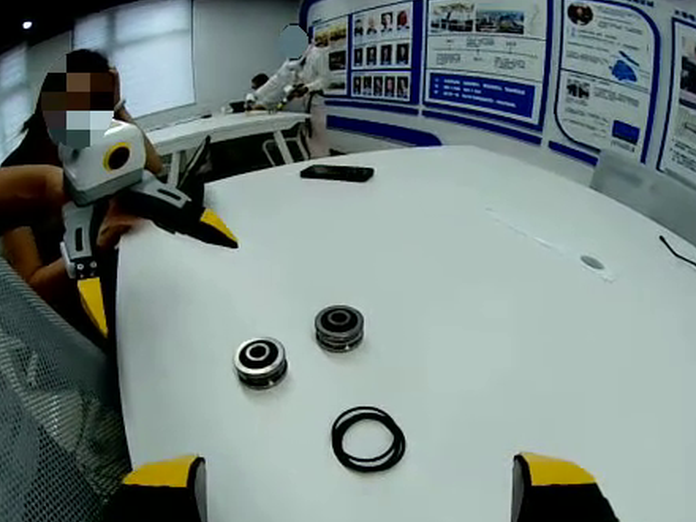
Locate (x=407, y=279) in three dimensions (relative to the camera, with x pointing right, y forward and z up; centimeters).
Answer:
(6.6, 37.0, -2.0)

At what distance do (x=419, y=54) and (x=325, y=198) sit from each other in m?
2.514

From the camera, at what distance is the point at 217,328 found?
0.973 feet

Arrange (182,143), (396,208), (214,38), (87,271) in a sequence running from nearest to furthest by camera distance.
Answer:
(87,271) < (396,208) < (182,143) < (214,38)

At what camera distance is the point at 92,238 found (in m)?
0.230

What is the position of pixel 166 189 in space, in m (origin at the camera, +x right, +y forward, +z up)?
(-0.183, 0.301, 0.078)

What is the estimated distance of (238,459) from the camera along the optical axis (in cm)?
18.3

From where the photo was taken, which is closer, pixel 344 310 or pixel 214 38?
pixel 344 310

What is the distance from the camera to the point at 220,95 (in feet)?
11.944

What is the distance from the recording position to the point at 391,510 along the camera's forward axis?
0.154 metres

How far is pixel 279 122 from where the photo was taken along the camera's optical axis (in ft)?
6.476

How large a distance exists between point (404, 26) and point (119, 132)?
3013mm

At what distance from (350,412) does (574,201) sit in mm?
771

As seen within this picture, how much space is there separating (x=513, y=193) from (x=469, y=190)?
0.362 ft

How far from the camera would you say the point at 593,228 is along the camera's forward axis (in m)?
0.543

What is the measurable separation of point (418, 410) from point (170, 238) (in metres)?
0.447

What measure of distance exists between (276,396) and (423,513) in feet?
0.441

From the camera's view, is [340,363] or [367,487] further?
[340,363]

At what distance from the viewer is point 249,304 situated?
1.080ft

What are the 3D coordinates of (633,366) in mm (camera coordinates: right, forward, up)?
(292, 237, -96)

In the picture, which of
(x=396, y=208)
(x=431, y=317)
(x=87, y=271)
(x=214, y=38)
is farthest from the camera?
(x=214, y=38)

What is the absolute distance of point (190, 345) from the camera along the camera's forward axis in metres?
0.275

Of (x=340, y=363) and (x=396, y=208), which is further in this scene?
(x=396, y=208)
